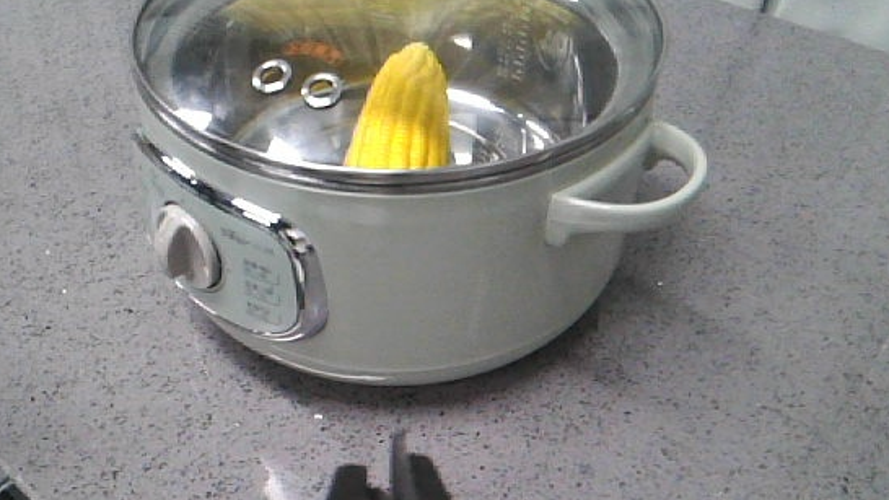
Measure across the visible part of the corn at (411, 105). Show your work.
Actual span ≈ 4.2 cm
Edge pixels: (363, 105), (446, 105)
Apparent span = 446 - 363 = 83 px
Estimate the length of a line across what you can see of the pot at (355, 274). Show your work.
Actual span ≈ 23.1 cm
Edge pixels: (142, 164), (700, 148)
Apparent span = √((700 - 142)² + (164 - 148)²) = 558 px
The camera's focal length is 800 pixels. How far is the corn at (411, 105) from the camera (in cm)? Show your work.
Depth = focal length × actual span / apparent span = 800 × 4.2 / 83 = 40.5 cm
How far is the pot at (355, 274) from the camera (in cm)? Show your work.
Depth = focal length × actual span / apparent span = 800 × 23.1 / 558 = 33.1 cm
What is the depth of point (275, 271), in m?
0.317
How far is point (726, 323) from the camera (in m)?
0.425
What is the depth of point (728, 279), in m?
0.447
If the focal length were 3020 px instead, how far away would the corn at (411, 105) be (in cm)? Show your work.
Depth = focal length × actual span / apparent span = 3020 × 4.2 / 83 = 152.8 cm
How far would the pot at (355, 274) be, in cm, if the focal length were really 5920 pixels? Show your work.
Depth = focal length × actual span / apparent span = 5920 × 23.1 / 558 = 245.1 cm
